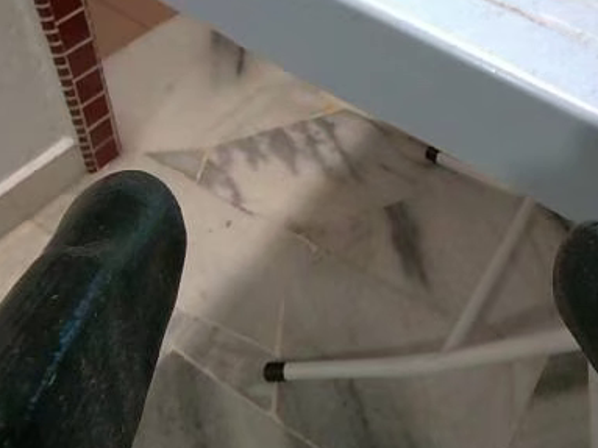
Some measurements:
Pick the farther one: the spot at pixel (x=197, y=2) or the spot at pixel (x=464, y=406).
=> The spot at pixel (x=464, y=406) is further away.
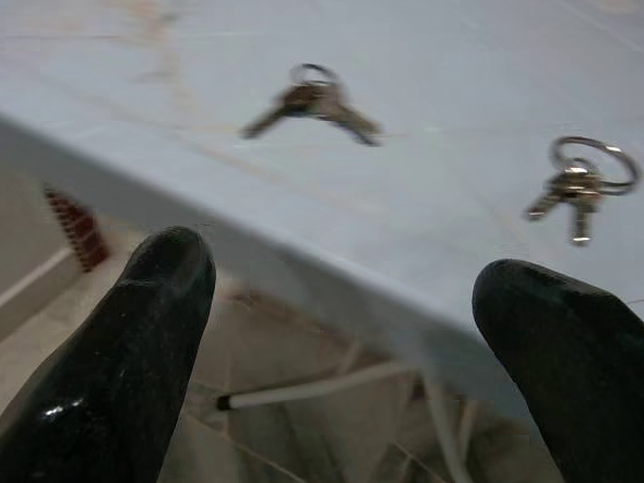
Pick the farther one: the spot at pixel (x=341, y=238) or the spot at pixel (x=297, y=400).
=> The spot at pixel (x=297, y=400) is further away.
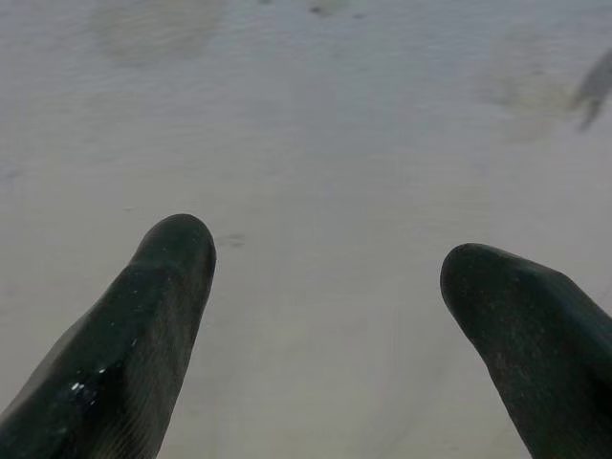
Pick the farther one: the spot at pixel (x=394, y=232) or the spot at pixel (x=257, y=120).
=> The spot at pixel (x=394, y=232) is further away.
